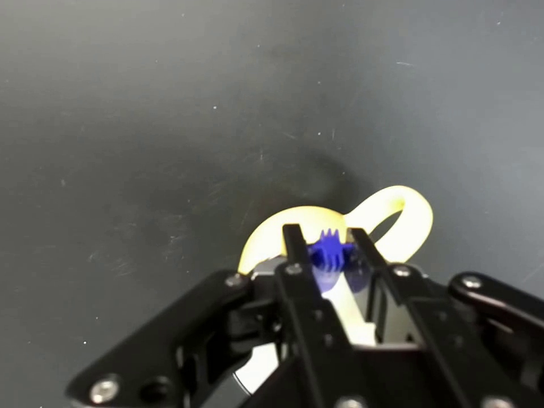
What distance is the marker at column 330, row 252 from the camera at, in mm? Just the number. 161
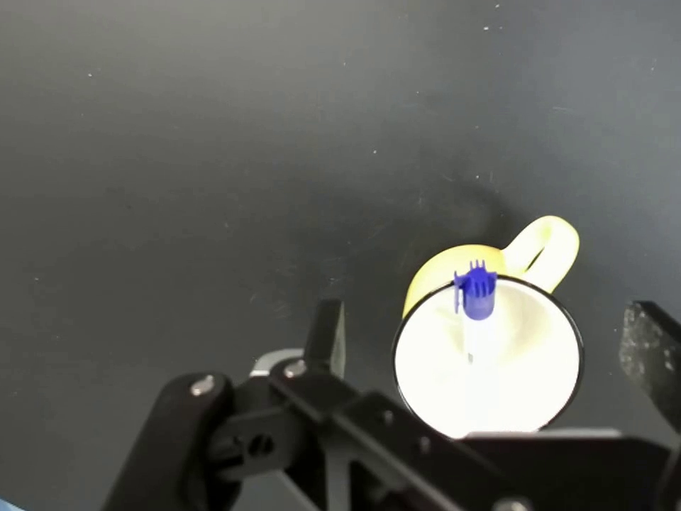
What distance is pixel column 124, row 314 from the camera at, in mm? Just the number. 381
